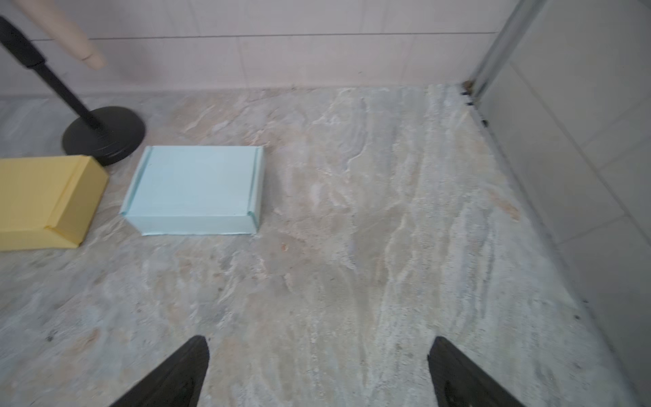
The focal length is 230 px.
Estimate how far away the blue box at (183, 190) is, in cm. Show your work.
Actual size ≈ 16.4 cm
Edge pixels: (127, 190), (261, 190)
Apparent size = 261 - 127 = 134 px
Distance = focal length * actual size / apparent size = 230 * 16.4 / 134 = 28.1 cm
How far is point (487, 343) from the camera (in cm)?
24.9
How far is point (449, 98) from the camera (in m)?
0.434
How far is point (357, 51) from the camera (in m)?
0.420
